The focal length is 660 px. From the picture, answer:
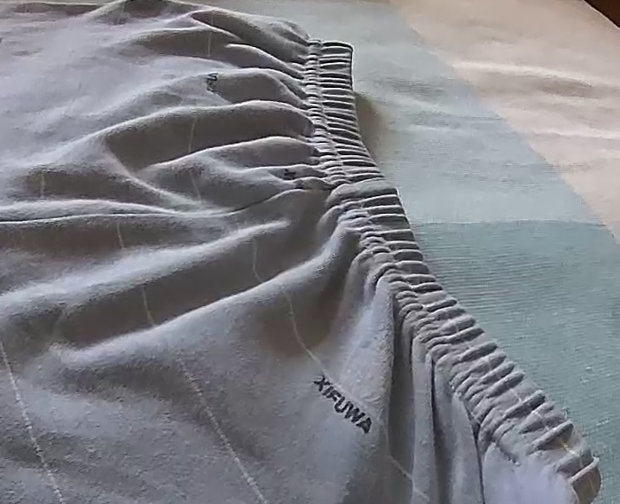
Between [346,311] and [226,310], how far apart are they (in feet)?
0.11

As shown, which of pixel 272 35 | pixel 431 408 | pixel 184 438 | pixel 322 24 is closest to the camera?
pixel 184 438

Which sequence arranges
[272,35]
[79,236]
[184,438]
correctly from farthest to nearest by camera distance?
[272,35], [79,236], [184,438]

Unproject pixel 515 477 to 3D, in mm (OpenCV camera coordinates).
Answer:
(49, 49, 142)

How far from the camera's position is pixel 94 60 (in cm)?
28.5

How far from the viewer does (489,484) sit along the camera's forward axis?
0.14 metres

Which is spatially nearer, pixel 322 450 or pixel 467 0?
pixel 322 450

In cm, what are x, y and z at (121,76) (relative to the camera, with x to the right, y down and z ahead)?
(-7.9, -7.9, 27.6)

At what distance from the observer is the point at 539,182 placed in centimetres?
28.3

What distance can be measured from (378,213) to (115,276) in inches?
3.45

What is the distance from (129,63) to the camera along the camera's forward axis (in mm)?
287

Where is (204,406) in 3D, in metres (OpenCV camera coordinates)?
(-0.024, 0.036, 0.149)

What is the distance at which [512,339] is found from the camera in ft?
0.66

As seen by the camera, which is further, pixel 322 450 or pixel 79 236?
pixel 79 236

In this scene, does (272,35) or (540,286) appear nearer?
(540,286)

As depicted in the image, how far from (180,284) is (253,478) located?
0.06m

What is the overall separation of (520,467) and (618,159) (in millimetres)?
239

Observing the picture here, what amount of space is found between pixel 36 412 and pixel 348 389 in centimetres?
7.5

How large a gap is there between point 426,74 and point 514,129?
0.191 feet

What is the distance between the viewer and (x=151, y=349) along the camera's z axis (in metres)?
0.15

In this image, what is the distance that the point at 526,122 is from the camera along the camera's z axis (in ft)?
1.08

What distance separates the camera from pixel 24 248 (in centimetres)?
17.8

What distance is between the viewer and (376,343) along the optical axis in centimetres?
17.4
